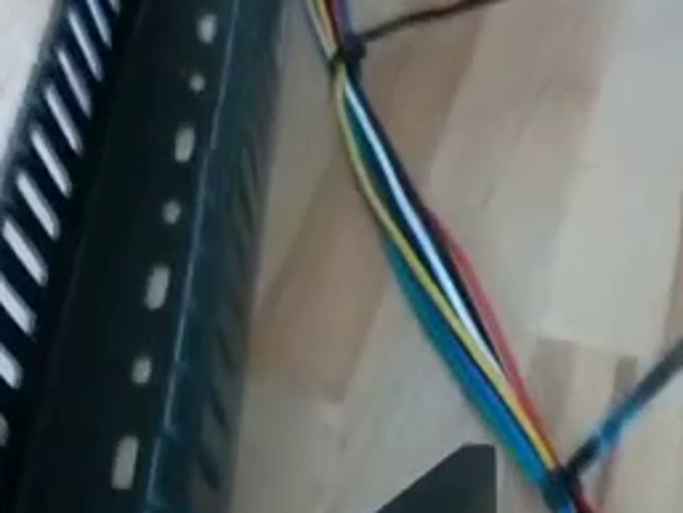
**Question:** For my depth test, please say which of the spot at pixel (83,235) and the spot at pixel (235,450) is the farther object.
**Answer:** The spot at pixel (83,235), by depth.

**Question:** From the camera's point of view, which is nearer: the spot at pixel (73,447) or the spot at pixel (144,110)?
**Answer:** Looks like the spot at pixel (73,447).

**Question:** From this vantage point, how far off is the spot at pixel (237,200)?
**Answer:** The camera is 10.0 inches from the spot at pixel (237,200).

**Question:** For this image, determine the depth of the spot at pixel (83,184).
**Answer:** Its depth is about 10.3 inches.

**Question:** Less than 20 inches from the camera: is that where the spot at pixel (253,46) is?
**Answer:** yes

